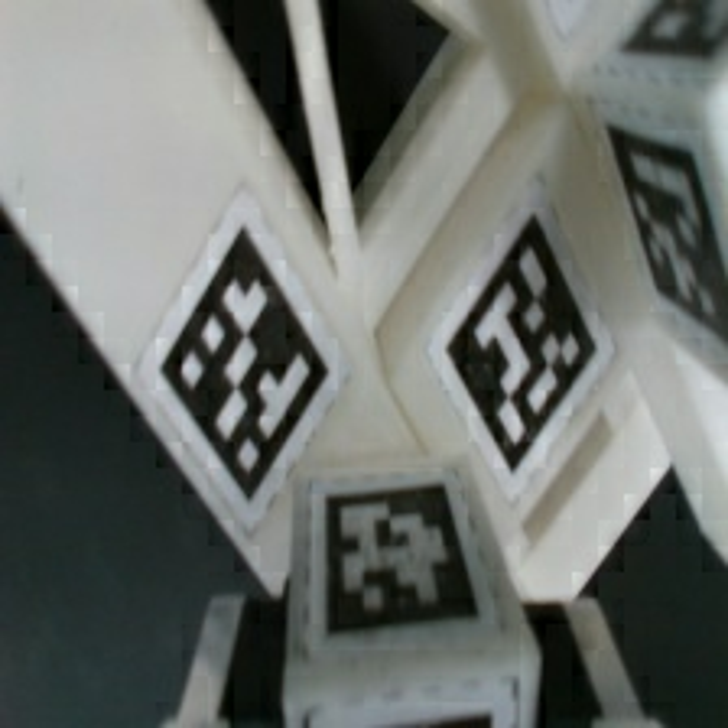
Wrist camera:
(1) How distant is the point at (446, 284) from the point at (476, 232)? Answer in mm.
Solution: ~7 millimetres
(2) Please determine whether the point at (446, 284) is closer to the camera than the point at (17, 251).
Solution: yes
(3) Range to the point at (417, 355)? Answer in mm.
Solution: ~90 millimetres
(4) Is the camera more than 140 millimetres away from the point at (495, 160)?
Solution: no
